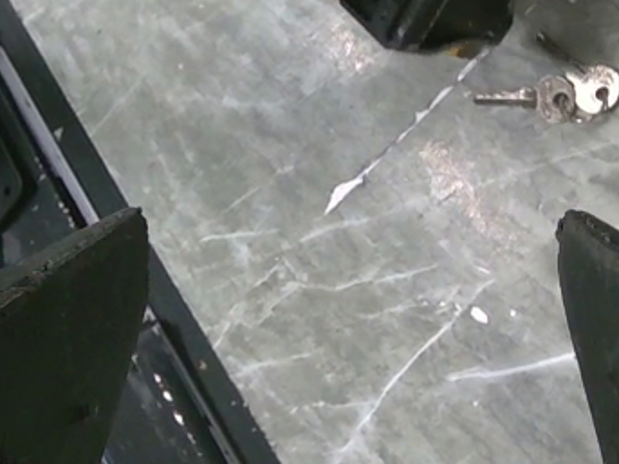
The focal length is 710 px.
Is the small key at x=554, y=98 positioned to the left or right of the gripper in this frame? Right.
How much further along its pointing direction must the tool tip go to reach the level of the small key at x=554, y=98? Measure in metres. Looks like 0.123m.
